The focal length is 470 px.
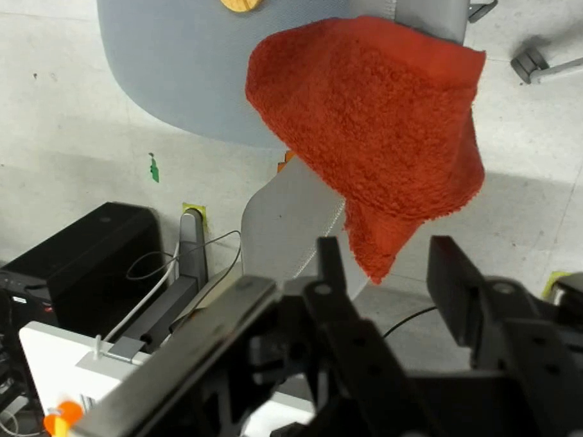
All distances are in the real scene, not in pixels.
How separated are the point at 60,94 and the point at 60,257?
52.1cm

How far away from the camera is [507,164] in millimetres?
1088

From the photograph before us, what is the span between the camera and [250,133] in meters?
0.780

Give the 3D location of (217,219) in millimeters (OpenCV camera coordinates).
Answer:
(-227, 4, 1455)

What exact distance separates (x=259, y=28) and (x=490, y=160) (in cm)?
66.7

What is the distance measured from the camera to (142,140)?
142.7cm

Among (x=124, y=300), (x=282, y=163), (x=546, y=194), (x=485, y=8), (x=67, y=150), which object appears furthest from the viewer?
(x=67, y=150)

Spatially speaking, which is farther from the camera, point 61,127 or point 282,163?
point 61,127

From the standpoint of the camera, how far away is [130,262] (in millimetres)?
1428

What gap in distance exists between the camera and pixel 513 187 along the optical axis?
110.7 cm

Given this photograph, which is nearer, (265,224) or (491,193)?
(265,224)

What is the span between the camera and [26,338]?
3.194ft

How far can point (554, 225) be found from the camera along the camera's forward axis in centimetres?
111.1

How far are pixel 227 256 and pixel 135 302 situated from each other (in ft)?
1.030

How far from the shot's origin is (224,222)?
1.449 meters

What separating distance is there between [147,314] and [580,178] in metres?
1.166

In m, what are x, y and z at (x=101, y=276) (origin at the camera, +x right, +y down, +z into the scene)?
(-0.521, 0.158, 1.308)

